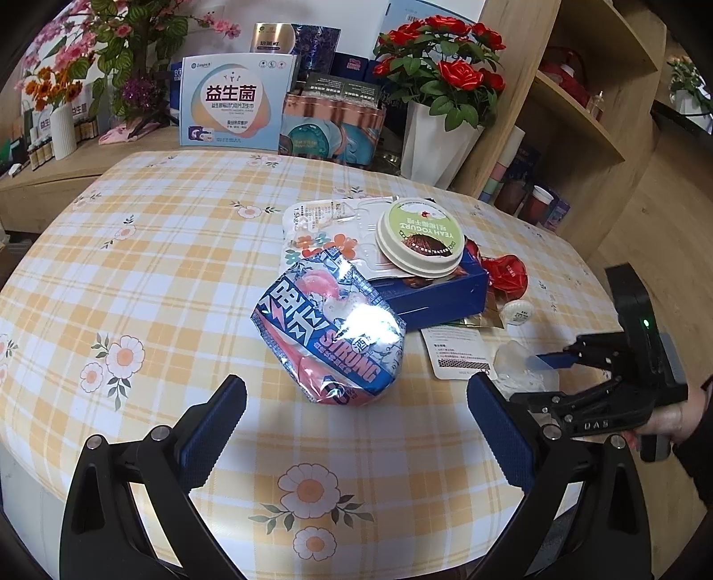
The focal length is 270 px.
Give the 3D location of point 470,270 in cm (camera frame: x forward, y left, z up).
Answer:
(24.8, -11.2, 2.5)

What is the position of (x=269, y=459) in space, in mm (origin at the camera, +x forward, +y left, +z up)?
(149, 55, -105)

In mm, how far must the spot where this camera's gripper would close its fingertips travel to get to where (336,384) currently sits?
53

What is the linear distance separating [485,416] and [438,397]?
0.416 feet

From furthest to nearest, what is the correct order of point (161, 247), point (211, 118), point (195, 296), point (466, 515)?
point (211, 118) → point (161, 247) → point (195, 296) → point (466, 515)

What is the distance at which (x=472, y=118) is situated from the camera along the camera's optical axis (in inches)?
14.77

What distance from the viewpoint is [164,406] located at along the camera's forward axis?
14.8cm

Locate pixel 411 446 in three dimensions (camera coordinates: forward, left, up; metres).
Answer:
(0.177, -0.042, -0.110)

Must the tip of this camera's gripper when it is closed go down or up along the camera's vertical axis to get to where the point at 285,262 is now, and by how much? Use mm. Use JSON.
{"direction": "up", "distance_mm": 68}

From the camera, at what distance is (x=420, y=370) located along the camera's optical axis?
22.4 centimetres

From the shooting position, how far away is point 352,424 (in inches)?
7.12

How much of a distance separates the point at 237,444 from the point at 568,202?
1.00 meters

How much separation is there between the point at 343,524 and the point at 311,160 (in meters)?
0.54

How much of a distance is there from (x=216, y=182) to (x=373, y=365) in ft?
1.17

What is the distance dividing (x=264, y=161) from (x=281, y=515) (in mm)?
498

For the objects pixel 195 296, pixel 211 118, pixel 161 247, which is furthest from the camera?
pixel 211 118

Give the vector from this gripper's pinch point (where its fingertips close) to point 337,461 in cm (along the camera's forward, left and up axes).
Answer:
(2.9, 1.1, -7.5)

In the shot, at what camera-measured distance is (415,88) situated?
1.341 feet

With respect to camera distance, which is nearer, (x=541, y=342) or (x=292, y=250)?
(x=292, y=250)

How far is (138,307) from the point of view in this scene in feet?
0.62

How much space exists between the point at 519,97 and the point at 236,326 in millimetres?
621

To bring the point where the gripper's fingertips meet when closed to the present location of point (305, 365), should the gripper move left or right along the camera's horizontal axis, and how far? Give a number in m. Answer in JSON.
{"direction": "left", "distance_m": 0.033}

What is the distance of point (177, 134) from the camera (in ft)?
1.83

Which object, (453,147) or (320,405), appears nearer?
(320,405)

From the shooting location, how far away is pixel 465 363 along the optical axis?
0.717 ft

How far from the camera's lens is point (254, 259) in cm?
26.3

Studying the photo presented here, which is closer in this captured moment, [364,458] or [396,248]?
[364,458]
